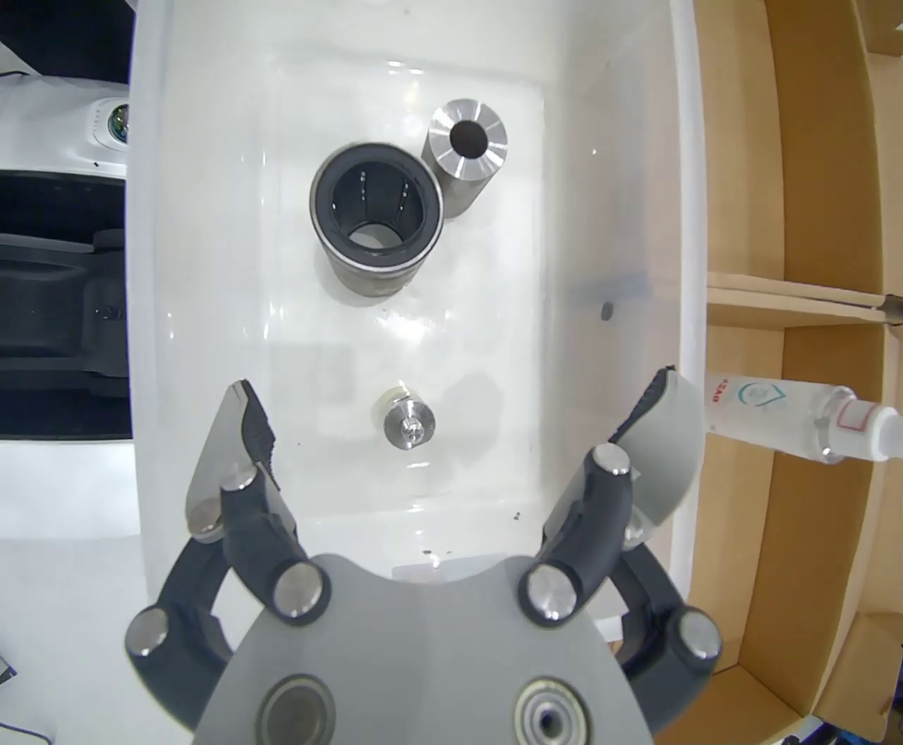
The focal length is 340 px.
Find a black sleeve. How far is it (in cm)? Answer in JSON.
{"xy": [377, 219], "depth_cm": 18.1}
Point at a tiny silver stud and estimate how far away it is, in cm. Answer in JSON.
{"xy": [408, 425], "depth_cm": 15.9}
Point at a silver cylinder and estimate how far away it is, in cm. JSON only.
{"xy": [465, 151], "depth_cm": 15.6}
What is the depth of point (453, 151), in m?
0.152
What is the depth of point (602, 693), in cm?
4.5
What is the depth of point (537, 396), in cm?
21.9
